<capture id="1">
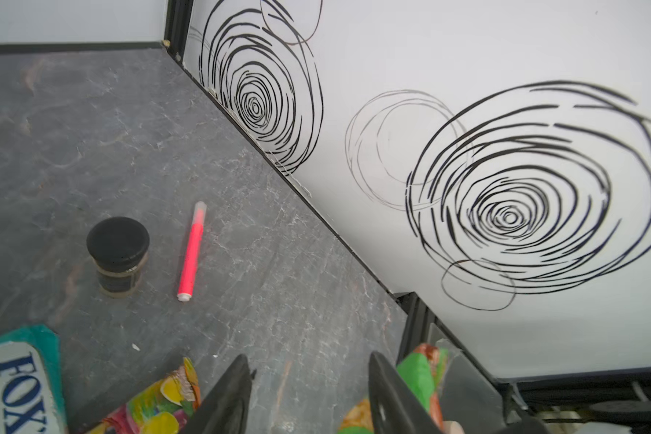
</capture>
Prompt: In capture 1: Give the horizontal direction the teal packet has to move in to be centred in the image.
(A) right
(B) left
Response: (A) right

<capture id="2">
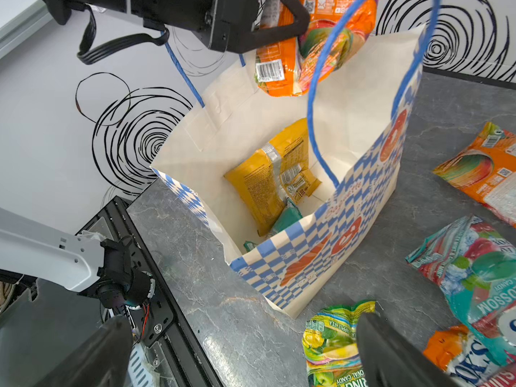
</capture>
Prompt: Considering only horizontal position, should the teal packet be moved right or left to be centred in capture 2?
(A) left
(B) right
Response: (A) left

